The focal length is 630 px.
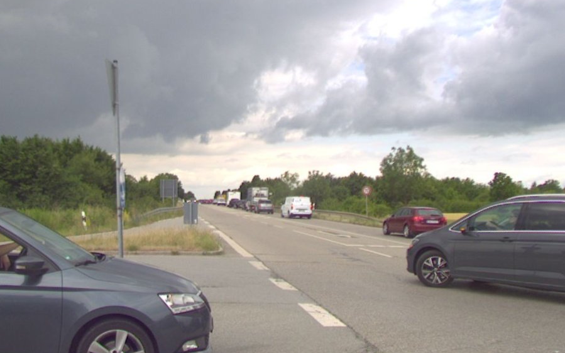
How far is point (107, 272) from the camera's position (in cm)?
451

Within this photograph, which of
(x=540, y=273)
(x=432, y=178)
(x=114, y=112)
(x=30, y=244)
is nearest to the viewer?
(x=30, y=244)

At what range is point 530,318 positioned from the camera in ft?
28.4

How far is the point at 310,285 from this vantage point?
439 inches

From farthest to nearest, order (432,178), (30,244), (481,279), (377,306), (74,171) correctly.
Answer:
(432,178)
(74,171)
(481,279)
(377,306)
(30,244)

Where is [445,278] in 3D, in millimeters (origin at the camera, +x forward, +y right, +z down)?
(11486, 2828, 1753)

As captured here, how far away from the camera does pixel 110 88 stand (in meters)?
8.45

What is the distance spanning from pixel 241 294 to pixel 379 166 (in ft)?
156

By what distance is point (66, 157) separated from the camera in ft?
183

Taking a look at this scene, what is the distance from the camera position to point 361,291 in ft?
35.4

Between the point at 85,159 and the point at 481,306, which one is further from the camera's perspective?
the point at 85,159

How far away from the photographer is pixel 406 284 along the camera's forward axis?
1170 cm

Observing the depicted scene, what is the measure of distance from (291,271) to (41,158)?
33.4 meters

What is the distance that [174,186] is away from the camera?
74.2 m

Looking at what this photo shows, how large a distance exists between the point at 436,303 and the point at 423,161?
4771cm

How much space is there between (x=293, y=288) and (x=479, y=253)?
3.11 meters

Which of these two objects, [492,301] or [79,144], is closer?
[492,301]

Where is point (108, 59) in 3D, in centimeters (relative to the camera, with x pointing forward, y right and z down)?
(829, -235, -153)

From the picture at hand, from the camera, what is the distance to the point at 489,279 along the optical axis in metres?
10.8

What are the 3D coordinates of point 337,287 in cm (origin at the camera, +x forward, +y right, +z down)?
(1093, 92, 187)

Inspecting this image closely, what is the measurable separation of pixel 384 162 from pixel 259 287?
46855 mm

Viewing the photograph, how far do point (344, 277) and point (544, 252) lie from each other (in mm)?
3823
